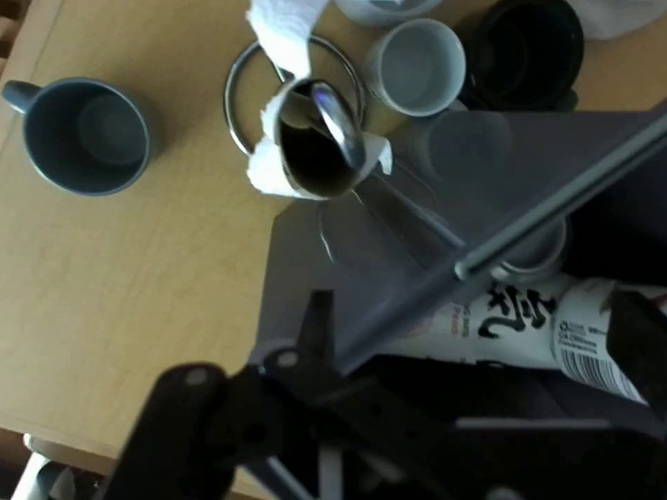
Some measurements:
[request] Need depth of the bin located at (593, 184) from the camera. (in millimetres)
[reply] 179 mm
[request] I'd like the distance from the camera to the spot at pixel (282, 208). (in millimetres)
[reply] 536 mm
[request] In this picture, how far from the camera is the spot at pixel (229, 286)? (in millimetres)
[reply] 555 mm
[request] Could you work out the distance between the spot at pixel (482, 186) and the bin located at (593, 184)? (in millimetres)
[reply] 67 mm
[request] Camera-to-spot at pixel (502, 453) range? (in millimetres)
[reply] 85 mm
